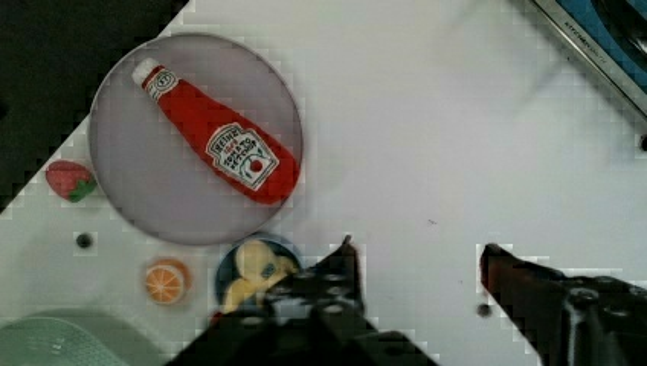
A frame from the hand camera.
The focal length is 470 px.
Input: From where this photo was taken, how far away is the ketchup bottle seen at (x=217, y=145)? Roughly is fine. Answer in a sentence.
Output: The camera sees the ketchup bottle seen at (x=217, y=145) at a depth of 0.52 metres.
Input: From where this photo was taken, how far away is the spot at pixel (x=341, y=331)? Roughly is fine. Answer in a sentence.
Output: The camera sees the spot at pixel (x=341, y=331) at a depth of 0.10 metres.
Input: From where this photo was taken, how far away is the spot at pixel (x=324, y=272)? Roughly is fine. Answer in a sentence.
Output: The camera sees the spot at pixel (x=324, y=272) at a depth of 0.13 metres.
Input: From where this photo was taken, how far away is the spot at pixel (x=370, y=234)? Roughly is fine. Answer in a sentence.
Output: The camera sees the spot at pixel (x=370, y=234) at a depth of 0.57 metres.
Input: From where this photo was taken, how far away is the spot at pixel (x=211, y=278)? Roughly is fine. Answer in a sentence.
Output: The camera sees the spot at pixel (x=211, y=278) at a depth of 0.56 metres.
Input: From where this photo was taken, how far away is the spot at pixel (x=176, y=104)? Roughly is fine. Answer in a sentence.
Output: The camera sees the spot at pixel (x=176, y=104) at a depth of 0.53 metres.
